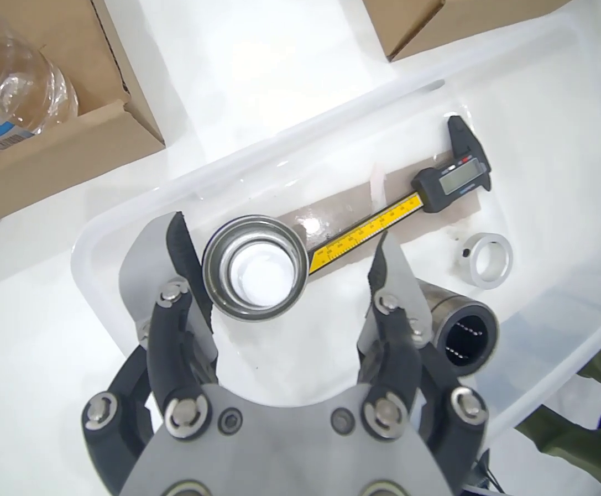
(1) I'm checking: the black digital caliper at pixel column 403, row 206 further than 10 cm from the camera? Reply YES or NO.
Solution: YES
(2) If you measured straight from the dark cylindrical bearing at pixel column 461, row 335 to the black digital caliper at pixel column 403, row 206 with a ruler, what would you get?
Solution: 10.4 cm
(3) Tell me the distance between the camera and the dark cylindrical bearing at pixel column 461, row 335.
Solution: 18.4 cm
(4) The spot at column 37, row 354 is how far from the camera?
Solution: 17.9 cm
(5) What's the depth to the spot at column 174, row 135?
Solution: 18.4 cm
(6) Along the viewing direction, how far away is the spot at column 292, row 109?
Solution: 19.9 cm
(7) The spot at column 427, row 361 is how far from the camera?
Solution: 8.5 cm
